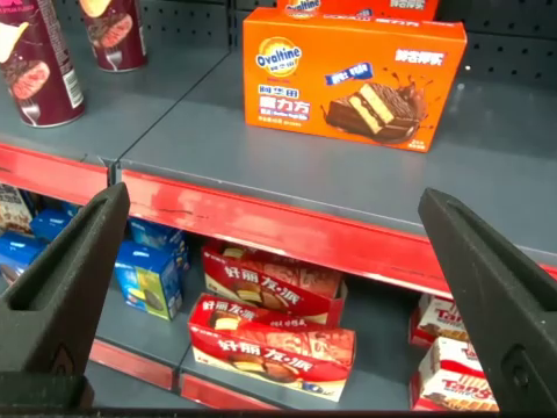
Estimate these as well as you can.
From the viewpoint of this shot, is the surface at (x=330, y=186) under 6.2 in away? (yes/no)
No
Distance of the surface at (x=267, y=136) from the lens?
Looks like 14.7 in.
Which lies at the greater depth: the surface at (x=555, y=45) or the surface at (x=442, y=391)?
My answer is the surface at (x=442, y=391).
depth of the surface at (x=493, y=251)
It's 3.9 in away.
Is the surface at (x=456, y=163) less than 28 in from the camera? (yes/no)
Yes
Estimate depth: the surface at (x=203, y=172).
That's 12.8 in.
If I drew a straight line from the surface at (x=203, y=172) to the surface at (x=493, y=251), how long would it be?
I'd say 10.1 in.
